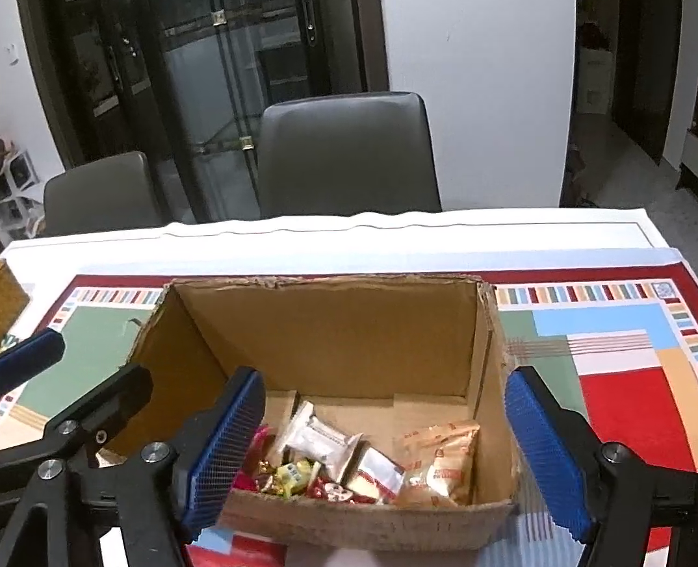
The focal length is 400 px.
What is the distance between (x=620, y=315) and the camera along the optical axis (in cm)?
37.3

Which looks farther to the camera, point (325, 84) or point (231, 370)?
point (325, 84)

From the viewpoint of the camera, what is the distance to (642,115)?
2153mm

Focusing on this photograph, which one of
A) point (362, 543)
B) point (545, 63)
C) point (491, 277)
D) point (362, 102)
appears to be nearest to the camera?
point (362, 543)

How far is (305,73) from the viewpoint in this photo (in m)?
1.257

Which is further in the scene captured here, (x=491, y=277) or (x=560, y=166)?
(x=560, y=166)

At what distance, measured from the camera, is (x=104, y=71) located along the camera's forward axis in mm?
1603

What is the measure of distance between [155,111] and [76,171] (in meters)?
0.895

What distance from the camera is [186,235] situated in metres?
0.646

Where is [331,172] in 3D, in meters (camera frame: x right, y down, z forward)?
(-0.038, -0.233, 0.822)

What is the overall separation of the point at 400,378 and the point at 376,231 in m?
0.289

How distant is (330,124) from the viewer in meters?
0.791

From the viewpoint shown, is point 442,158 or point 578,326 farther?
point 442,158

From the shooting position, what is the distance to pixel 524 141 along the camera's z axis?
1168mm

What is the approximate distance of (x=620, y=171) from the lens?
6.552ft

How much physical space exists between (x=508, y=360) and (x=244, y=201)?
164.0 cm

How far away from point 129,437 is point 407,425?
0.218 m

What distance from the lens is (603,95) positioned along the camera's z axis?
8.435 feet

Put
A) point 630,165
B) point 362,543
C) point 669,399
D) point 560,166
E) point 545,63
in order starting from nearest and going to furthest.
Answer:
point 362,543 < point 669,399 < point 545,63 < point 560,166 < point 630,165

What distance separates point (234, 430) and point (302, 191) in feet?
2.601

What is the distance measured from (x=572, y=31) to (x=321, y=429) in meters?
1.248

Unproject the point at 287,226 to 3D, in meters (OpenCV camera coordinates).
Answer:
(-0.095, -0.086, 0.610)

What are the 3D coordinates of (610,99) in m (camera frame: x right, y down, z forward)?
(2.172, -1.532, 2.572)
